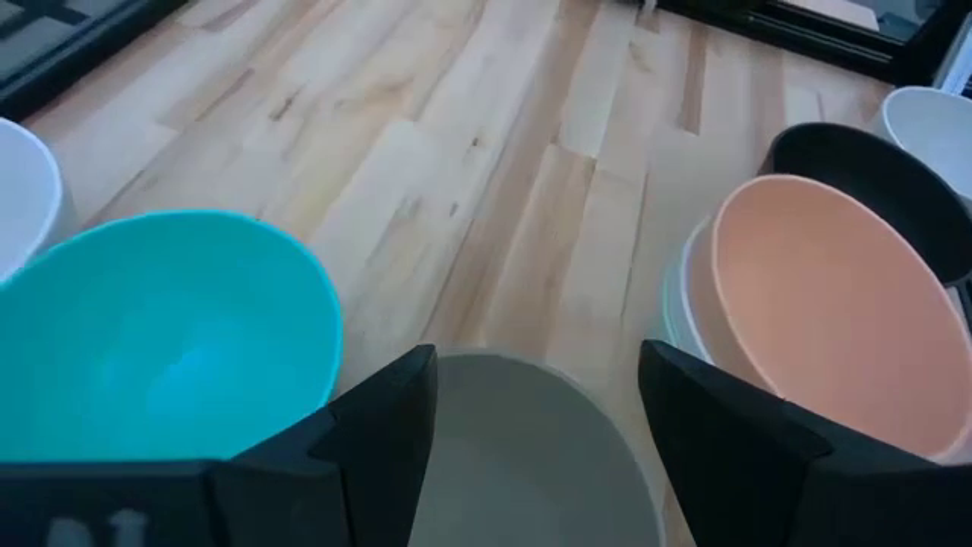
Prompt: With respect to the picture, does the turquoise bowl at pixel (170, 316) head down or up to reach the white bowl at pixel (35, 199)?
Response: up

Prompt: If the camera-carrying gripper advances 33 centimetres, do the fingertips travel past the point even with the turquoise bowl at pixel (170, 316)?
Response: yes

Prompt: Answer left or right: which side of the hand is the turquoise bowl at pixel (170, 316) on in the photo?
Response: left

Prompt: is the robot hand on the right or left of the white bowl at pixel (35, 199) in this shot?
Response: right

